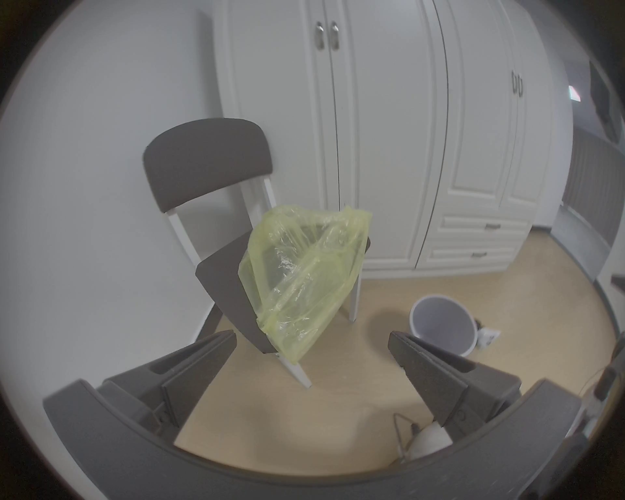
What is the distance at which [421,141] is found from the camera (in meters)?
0.459

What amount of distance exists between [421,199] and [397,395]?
73.8cm

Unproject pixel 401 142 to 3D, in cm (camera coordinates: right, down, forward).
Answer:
(30.4, -37.1, 47.6)

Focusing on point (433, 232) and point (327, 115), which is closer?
point (327, 115)

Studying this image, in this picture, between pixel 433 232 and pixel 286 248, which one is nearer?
pixel 286 248

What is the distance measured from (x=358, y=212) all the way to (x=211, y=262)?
0.430 metres

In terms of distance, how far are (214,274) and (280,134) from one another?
1.623 ft

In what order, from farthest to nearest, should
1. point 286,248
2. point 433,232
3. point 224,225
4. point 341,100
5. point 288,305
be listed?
point 224,225
point 433,232
point 341,100
point 286,248
point 288,305

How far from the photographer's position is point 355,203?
638 millimetres

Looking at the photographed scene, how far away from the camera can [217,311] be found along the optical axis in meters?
0.756

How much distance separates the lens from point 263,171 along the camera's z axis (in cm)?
53.0

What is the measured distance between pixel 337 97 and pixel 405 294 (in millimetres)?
892

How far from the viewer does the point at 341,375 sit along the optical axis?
524mm

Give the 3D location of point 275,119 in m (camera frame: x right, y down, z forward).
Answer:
(-0.124, -0.442, 0.478)

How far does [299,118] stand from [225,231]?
64.3cm

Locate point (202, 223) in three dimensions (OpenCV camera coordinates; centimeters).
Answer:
(-49.7, -12.4, 68.1)

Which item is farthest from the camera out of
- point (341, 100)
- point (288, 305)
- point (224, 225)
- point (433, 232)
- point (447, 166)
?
point (224, 225)

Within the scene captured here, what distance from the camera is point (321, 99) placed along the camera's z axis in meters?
0.428

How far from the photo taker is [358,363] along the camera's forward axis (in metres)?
0.553

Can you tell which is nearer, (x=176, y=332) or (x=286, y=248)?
(x=286, y=248)

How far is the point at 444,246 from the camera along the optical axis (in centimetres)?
70.0

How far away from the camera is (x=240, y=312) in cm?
29.2

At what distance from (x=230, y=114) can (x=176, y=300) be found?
71.7 centimetres
